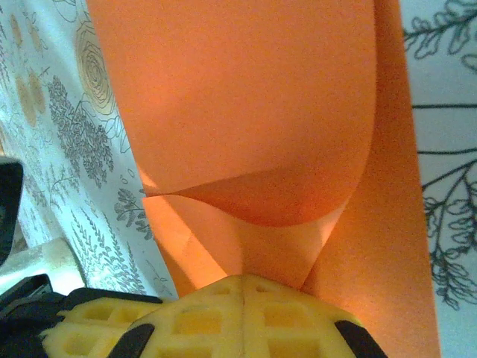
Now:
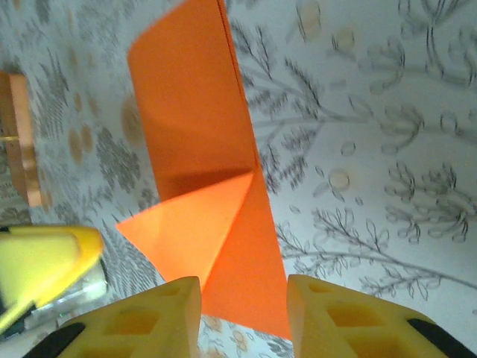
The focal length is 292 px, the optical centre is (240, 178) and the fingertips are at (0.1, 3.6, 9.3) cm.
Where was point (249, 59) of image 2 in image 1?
out of view
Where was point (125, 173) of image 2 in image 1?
[92, 156]
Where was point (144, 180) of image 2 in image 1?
[120, 174]
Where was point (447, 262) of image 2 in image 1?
out of view
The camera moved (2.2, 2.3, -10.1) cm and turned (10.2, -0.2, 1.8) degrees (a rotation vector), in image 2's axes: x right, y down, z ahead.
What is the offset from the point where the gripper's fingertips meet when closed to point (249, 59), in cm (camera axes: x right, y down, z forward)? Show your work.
Match in image 1: out of view, so can't triangulate
Depth by eye: about 14.4 cm
Right of the camera = (x - centre x) * depth / focal length = (249 - 240) * 14.4 / 292 = 0.4 cm
Down from the camera = (y - centre y) * depth / focal length = (59 - 178) * 14.4 / 292 = -5.9 cm
Offset = (right, down, depth) - fingertips = (0.4, -5.9, 14.4) - (0.1, 3.6, 9.3) = (0.3, -9.5, 5.1) cm
Between the fingers? no
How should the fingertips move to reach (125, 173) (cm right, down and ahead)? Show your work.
Match in image 1: (92, 156)
Lens distortion: small
With the camera's turn undone = (92, 156) rotated by (-10.2, 0.2, -1.8) degrees = (93, 213)
Parallax in y = 213 - 173 = 40 px
Pixels from centre = 213 - 178 = 35 px
Depth = (focal length * move down - pixels from centre * move ahead) / parallax = (292 * 2.3 - 35 * (-10.1)) / 40 = (671.6 - (-353.5)) / 40 = 1025.1 / 40 = 25.6 cm
Right of the camera = (x - centre x) * depth / focal length = (125 - 240) * 25.6 / 292 = -10.1 cm
Down from the camera = (y - centre y) * depth / focal length = (173 - 178) * 25.6 / 292 = -0.4 cm
Offset = (right, down, depth) - fingertips = (-10.1, -0.4, 25.6) - (0.1, 3.6, 9.3) = (-10.2, -4.0, 16.3) cm
Between the fingers? no
